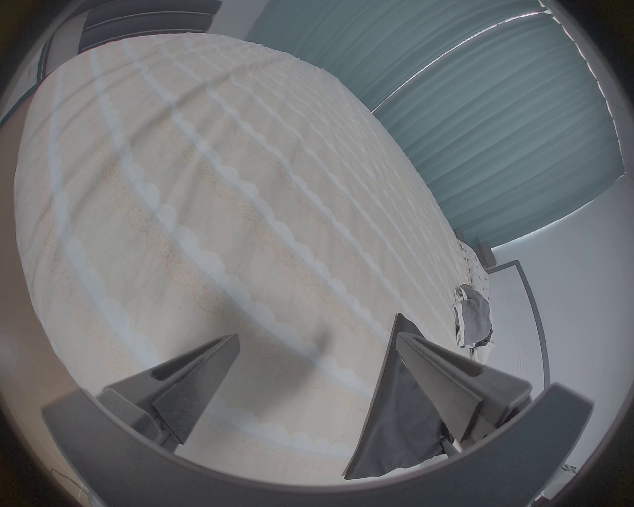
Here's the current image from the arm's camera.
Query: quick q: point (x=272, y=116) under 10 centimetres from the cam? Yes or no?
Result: No.
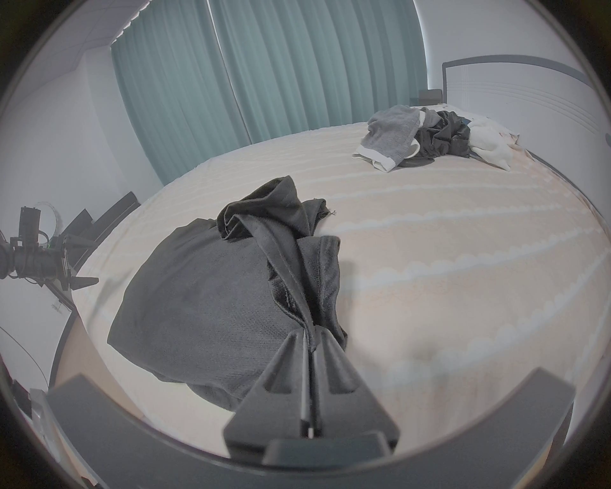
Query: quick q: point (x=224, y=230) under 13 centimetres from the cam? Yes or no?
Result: No.
